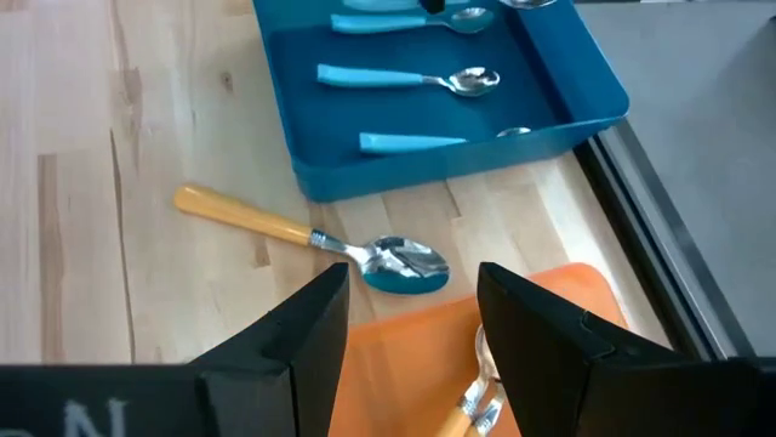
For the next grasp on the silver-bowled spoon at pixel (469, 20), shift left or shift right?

right

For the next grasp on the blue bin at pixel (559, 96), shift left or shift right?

right

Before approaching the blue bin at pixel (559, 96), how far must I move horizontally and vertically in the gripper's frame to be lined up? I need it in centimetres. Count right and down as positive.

(14.3, -3.1)

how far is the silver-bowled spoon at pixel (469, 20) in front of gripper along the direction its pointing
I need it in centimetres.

31.3

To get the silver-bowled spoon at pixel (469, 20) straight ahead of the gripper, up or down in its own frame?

up

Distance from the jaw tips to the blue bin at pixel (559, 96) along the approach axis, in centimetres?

27.1

